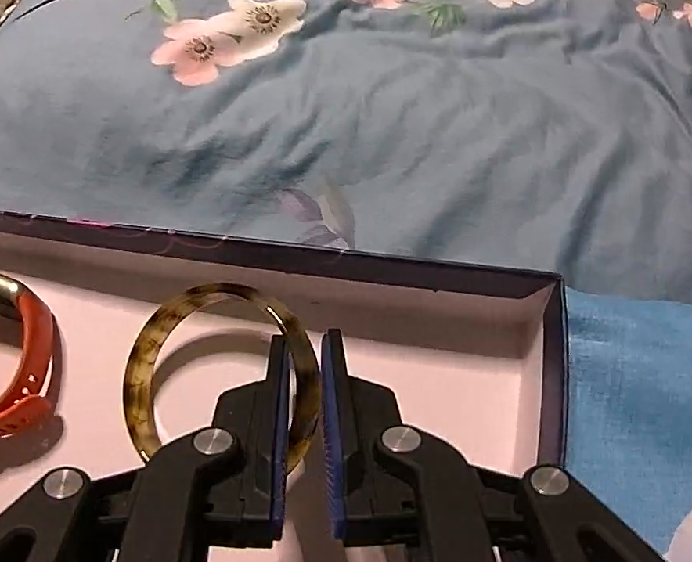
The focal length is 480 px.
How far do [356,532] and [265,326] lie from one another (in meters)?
0.088

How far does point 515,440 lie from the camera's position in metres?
0.126

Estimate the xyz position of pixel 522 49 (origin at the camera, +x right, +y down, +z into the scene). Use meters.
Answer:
(0.163, -0.201, 0.374)

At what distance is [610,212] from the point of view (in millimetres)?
261

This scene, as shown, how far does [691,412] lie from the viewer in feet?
0.396

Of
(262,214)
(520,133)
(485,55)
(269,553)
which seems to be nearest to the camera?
(269,553)

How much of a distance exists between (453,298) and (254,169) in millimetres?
230

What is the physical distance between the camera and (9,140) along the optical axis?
12.91 inches

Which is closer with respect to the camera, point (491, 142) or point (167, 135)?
point (491, 142)

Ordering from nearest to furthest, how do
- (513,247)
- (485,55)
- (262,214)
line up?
1. (513,247)
2. (262,214)
3. (485,55)

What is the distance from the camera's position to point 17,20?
0.370 metres

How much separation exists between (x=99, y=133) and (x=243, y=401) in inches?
12.68

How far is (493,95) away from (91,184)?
0.311 m

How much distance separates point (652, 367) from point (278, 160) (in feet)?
0.870

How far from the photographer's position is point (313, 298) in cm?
14.0

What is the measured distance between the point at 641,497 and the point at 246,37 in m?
0.420

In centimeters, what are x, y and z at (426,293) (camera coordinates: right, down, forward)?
(2.2, 0.4, 13.1)

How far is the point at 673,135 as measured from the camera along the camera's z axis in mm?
315

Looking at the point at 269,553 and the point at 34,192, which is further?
the point at 34,192

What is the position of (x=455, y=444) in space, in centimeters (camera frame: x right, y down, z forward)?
(3.1, 4.6, 12.8)

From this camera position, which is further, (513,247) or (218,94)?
(218,94)

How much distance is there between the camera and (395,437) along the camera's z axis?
80 millimetres

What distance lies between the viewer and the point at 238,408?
0.295 ft
